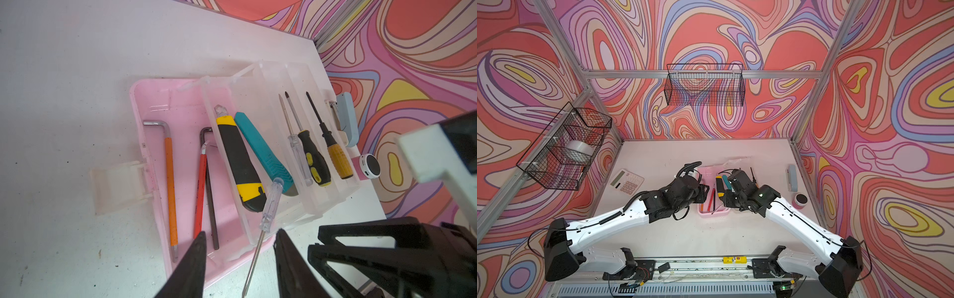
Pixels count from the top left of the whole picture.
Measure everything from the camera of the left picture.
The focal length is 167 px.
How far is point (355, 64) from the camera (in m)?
0.59
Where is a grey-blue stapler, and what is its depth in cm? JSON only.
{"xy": [346, 115], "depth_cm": 47.7}
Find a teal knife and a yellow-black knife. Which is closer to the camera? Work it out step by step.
Teal knife: at (260, 146), depth ≈ 26.7 cm
Yellow-black knife: at (238, 155), depth ≈ 24.3 cm
Comparison: 24.3 < 26.7
Closer to the camera: yellow-black knife
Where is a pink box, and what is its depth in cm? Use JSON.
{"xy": [186, 115], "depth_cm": 32.4}
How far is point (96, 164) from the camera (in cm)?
24.5
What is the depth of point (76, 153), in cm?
24.0
